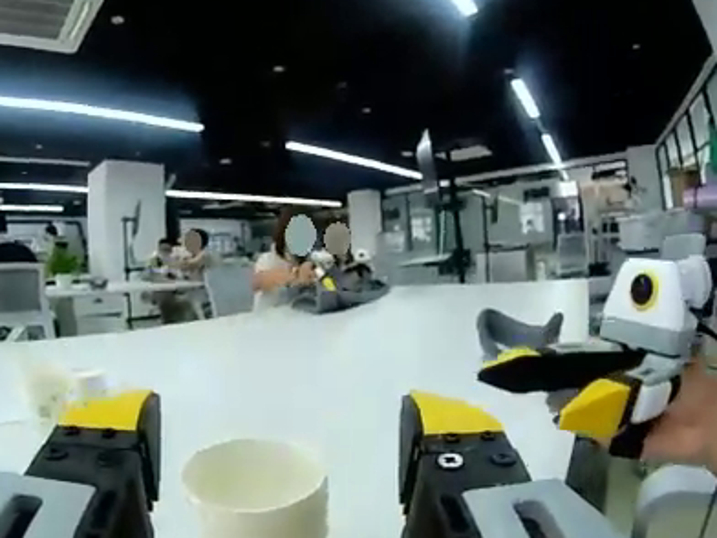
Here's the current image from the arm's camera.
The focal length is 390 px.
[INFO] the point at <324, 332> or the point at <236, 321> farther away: point at <236, 321>
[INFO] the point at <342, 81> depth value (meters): 3.42
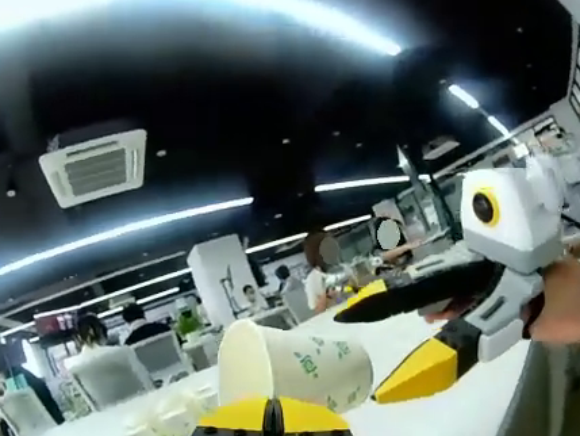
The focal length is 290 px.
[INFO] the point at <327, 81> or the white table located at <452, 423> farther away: point at <327, 81>
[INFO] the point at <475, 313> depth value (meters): 0.14
